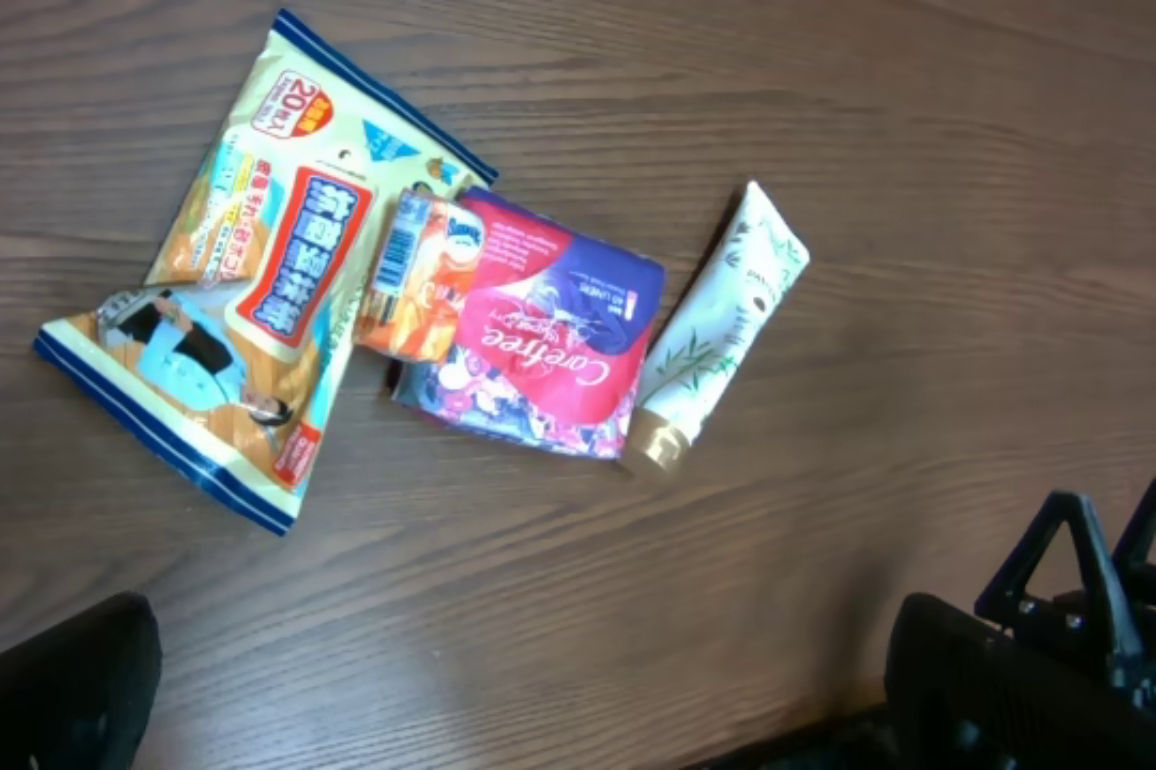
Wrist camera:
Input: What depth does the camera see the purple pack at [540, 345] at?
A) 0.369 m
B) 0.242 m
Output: A
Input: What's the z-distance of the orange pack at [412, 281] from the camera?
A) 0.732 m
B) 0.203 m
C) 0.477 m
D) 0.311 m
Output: D
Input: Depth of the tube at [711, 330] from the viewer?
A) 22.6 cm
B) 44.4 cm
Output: B
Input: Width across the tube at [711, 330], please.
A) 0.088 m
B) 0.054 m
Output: B
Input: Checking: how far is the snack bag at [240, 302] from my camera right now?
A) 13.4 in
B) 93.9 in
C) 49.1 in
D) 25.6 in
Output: A
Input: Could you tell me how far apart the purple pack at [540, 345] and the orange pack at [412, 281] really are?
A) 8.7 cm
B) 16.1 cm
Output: A
